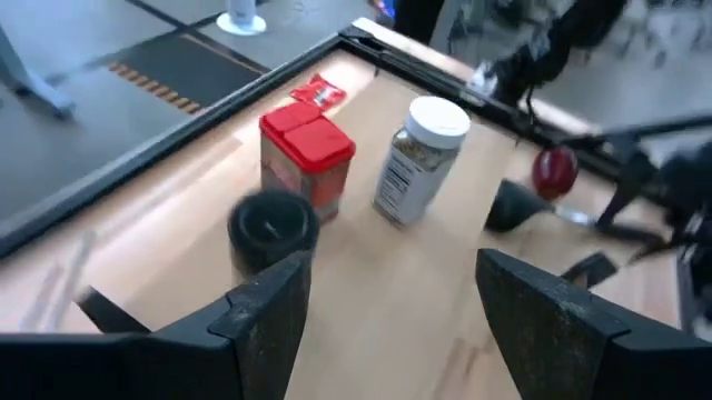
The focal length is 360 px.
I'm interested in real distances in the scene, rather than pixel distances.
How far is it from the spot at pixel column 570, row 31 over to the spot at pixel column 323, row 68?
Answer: 0.436 metres.
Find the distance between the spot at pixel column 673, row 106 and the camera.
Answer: 2.759 metres.
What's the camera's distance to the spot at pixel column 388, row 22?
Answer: 2.536 metres.
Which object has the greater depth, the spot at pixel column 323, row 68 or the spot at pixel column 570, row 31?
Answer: The spot at pixel column 323, row 68.
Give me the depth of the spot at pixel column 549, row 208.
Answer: 0.536 metres.
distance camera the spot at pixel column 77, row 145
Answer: 1.447 metres.
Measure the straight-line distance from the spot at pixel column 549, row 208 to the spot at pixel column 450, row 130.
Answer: 0.369 metres.
